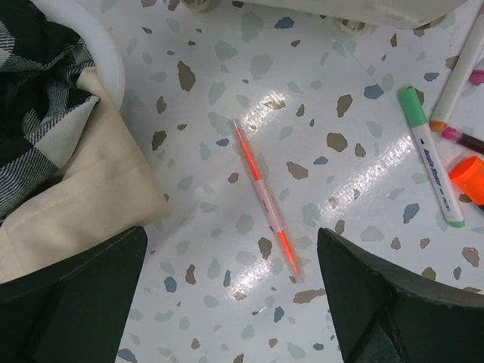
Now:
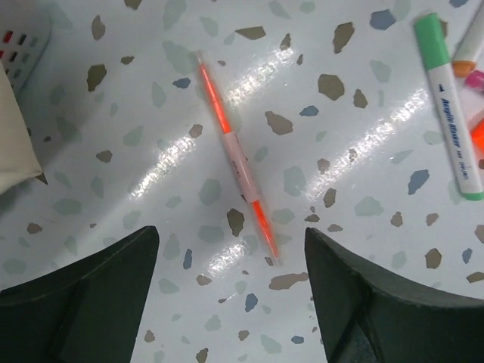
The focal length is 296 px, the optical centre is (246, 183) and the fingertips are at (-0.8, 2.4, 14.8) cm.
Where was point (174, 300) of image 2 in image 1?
[216, 313]
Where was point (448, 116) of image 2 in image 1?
[430, 162]
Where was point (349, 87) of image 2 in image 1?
[350, 141]
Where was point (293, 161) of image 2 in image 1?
[309, 199]
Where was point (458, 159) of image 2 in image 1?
[441, 195]
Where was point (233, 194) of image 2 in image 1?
[262, 226]
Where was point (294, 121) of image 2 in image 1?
[309, 168]
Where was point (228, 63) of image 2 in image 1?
[257, 127]
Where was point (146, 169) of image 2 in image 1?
[195, 208]
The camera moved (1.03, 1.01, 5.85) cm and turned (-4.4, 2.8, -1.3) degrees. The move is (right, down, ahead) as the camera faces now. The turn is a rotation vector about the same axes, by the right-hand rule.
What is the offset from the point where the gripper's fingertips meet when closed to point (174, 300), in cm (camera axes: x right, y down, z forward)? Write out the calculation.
Same point in image 1: (216, 313)
Lens distortion: small
Corrected for the turn = (216, 313) rotated by (4.4, -2.8, 1.3) degrees = (200, 287)
Disparity in x = 200 − 174 = 26 px
Pixels from centre = 200 − 246 = -46 px
Depth = (focal length × move right − pixels from centre × move ahead) / disparity = (296 × 1.03 − (-46) × 5.85) / 26 = (304.88 − (-269.1)) / 26 = 573.98 / 26 = 22.1 cm
Right of the camera = (x − centre x) × depth / focal length = (174 − 246) × 22.1 / 296 = -5.4 cm
Down from the camera = (y − centre y) × depth / focal length = (300 − 183) × 22.1 / 296 = 8.7 cm
Offset = (right, down, depth) − fingertips = (-5.4, 8.7, 22.1) − (-0.8, 2.4, 14.8) = (-4.6, 6.3, 7.3) cm
Would closing now pinch that exact spot? no
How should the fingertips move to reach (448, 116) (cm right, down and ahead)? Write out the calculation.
Same point in image 1: (430, 162)
Lens distortion: small
Corrected for the turn = (430, 162) rotated by (4.4, -2.8, 1.3) degrees = (413, 144)
Disparity in x = 413 − 448 = -35 px
Pixels from centre = 413 − 246 = 167 px
Depth = (focal length × move right − pixels from centre × move ahead) / disparity = (296 × 1.03 − 167 × 5.85) / (-35) = (304.88 − 976.95) / (-35) = -672.07 / (-35) = 19.2 cm
Right of the camera ≈ 13.3 cm
Down from the camera ≈ -4.4 cm
Offset = (right, down, depth) − fingertips = (13.3, -4.4, 19.2) − (-0.8, 2.4, 14.8) = (14.1, -6.8, 4.4) cm
Would closing now pinch that exact spot? no
